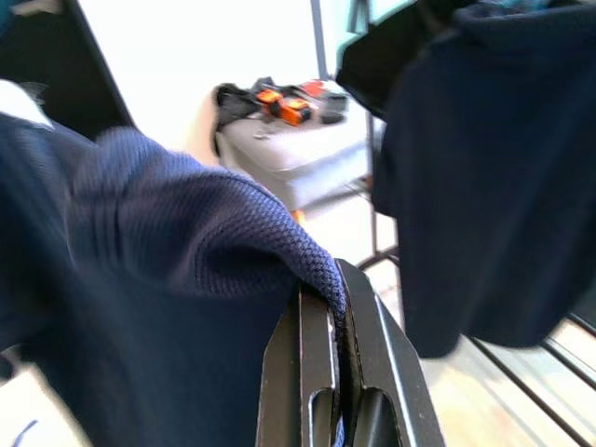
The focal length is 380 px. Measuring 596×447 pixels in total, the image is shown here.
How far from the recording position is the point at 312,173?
3.718 feet

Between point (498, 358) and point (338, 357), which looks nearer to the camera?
point (338, 357)

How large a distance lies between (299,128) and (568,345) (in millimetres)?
900

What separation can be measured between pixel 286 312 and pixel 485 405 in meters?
0.896

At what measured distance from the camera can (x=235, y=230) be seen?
0.268 feet

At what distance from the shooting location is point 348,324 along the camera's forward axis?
0.244 ft

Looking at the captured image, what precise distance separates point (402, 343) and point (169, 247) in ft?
0.194

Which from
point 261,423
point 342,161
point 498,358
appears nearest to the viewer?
point 261,423

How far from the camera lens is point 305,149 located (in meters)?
1.097

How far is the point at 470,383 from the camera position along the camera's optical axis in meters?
0.826

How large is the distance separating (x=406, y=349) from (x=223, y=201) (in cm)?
5.0

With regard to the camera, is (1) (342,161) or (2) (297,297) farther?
(1) (342,161)

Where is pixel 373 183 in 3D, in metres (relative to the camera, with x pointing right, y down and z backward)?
(0.111, -0.051, -0.555)

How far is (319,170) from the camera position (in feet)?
3.741

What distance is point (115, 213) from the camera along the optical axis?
0.096m

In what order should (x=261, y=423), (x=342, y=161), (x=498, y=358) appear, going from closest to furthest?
(x=261, y=423), (x=498, y=358), (x=342, y=161)

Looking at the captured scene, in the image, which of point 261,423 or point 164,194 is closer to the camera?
point 261,423

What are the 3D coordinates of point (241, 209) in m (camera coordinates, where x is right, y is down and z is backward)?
(-0.012, -0.002, -0.082)

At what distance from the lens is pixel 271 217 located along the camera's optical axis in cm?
8.1

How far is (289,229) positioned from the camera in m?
0.081

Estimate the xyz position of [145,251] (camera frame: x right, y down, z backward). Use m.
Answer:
(-0.039, 0.009, -0.095)

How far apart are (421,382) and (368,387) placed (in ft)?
0.036
